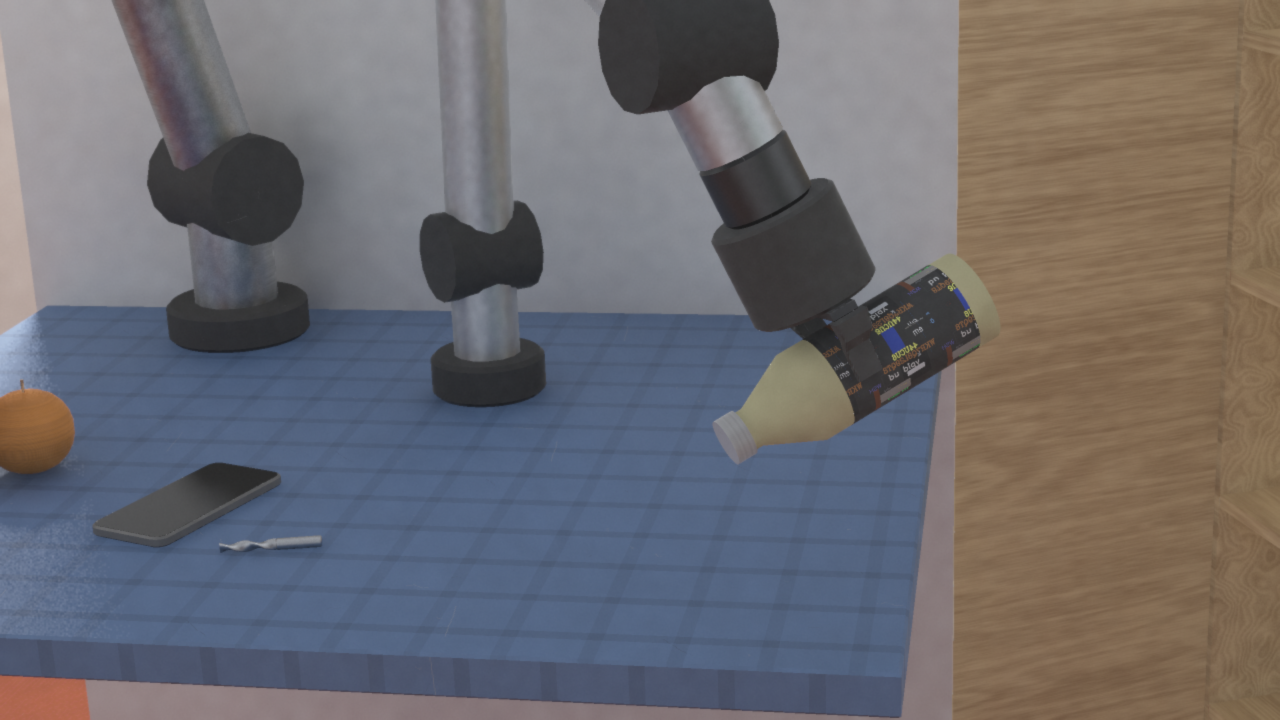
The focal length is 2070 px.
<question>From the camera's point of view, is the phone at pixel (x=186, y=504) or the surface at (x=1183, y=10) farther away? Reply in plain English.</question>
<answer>The surface at (x=1183, y=10) is farther.</answer>
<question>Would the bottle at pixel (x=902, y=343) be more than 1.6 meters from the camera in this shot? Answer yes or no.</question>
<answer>no</answer>
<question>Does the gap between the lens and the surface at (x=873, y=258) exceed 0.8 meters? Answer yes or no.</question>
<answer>yes</answer>
